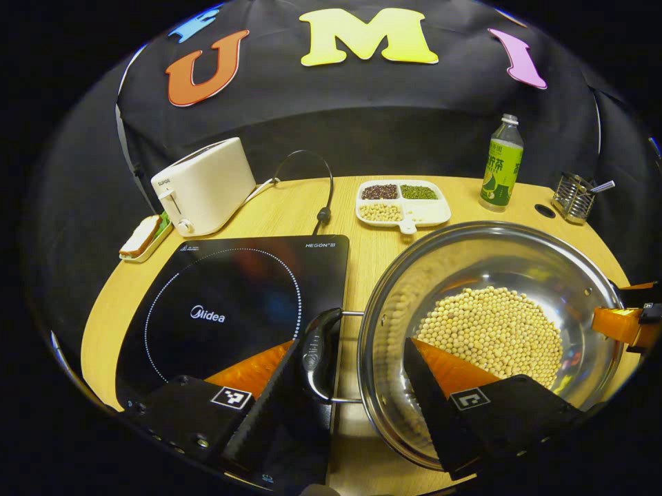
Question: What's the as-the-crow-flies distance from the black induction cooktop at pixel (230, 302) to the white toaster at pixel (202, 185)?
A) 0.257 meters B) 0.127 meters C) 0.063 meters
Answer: A

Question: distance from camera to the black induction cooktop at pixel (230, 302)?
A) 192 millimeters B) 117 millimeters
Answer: A

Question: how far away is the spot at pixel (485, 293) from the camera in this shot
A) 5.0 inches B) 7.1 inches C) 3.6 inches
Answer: B

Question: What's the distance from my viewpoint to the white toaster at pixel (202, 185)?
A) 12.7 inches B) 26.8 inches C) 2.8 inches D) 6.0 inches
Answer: A

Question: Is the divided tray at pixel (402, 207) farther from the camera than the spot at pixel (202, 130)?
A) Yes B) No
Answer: B

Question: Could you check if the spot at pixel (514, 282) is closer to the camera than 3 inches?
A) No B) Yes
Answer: A

